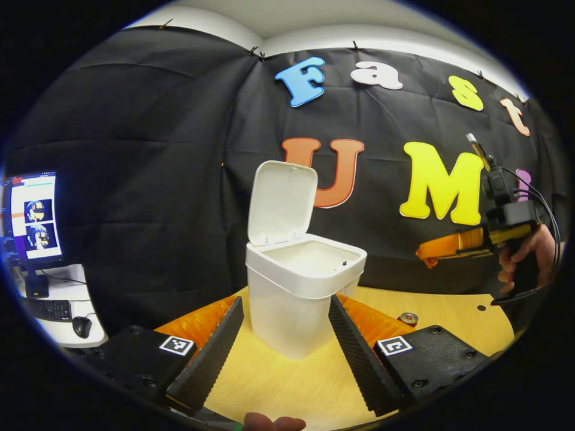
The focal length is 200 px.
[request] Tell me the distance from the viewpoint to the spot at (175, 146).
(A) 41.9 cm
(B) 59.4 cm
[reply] (B)
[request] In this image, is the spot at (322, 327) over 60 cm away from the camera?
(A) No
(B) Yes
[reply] (A)
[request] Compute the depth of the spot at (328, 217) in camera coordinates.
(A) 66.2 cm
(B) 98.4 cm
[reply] (A)
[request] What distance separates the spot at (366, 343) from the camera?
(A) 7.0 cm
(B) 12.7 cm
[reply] (A)
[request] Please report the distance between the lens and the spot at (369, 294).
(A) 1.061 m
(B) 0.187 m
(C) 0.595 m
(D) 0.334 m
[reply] (C)
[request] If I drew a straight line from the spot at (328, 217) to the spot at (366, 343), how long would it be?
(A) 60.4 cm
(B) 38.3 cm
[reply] (A)
